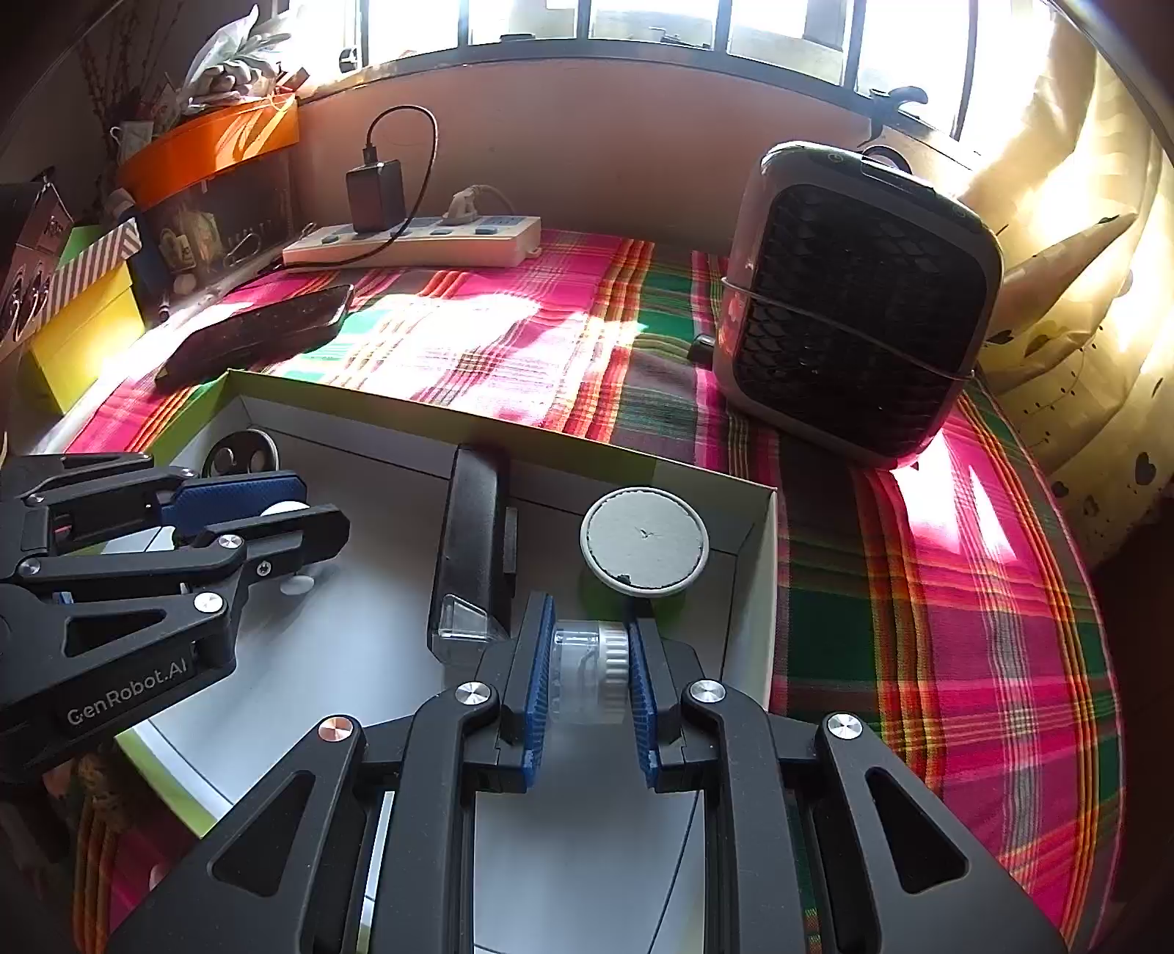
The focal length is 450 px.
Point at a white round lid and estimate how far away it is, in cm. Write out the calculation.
Pixel: (644, 540)
Edges: (580, 543), (709, 543)
Size in pixels = 709 - 580 = 129 px
Physical size ≈ 3.4 cm
Distance = focal length · physical size / size in pixels = 450 · 3.4 / 129 = 11.9 cm
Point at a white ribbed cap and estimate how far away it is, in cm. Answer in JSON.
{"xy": [614, 669], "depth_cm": 9.9}
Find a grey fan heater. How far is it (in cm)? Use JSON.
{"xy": [852, 309], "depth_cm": 14.0}
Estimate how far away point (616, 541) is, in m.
0.115
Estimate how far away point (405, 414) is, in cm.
14.9
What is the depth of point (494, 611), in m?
0.111
